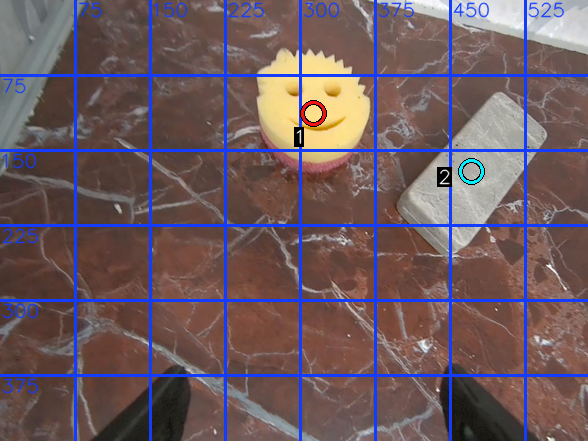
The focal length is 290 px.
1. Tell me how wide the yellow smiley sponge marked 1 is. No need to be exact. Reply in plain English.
Close to 10 centimeters.
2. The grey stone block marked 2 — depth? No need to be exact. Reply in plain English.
About 26 centimeters.
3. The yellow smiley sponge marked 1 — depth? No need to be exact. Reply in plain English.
Approximately 25 centimeters.
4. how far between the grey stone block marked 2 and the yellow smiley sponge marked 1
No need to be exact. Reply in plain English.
It comes to 15 centimeters.
